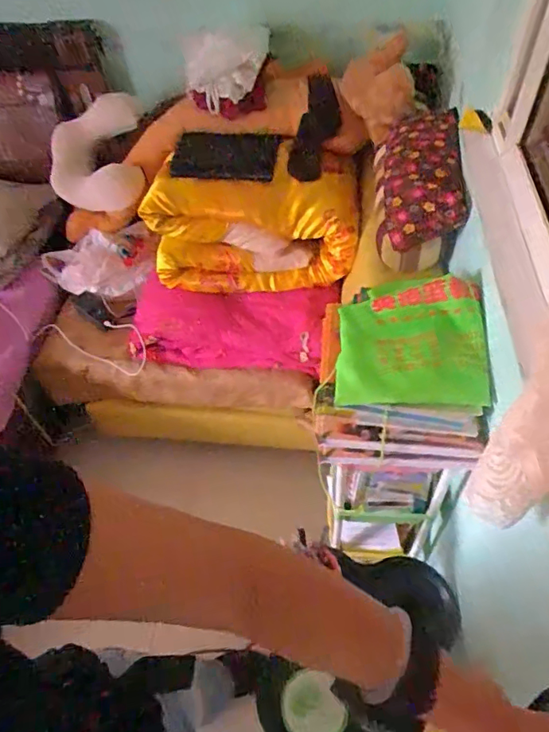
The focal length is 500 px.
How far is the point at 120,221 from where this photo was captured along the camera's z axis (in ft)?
4.939

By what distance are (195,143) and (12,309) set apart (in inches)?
28.12

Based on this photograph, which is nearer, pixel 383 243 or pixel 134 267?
pixel 383 243

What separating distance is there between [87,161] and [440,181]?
3.492ft

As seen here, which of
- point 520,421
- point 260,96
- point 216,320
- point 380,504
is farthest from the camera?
point 216,320

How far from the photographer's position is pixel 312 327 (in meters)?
1.295

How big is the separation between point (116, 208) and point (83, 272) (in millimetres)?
214

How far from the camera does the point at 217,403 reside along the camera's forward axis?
142.6 centimetres

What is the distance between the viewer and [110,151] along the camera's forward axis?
145.3 centimetres

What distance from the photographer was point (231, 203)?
1208 mm

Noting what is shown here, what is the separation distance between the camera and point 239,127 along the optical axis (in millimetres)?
1303

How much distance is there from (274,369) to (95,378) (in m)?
0.522

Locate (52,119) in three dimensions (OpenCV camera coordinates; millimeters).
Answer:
(-657, -730, 1492)

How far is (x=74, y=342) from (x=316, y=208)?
776 mm

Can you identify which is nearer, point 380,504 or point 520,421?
point 520,421

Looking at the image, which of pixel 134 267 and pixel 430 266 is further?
pixel 134 267

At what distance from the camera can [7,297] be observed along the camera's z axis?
1.492m

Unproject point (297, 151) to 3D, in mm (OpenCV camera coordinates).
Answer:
(62, -583, 1373)

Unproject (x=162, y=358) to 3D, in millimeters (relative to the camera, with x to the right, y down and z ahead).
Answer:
(-299, -20, 1347)

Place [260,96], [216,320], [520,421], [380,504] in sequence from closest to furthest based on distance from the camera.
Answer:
[520,421] → [380,504] → [260,96] → [216,320]

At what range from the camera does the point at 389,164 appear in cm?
100.6

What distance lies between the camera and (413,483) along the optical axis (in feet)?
3.152

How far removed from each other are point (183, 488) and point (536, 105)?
1.370 metres
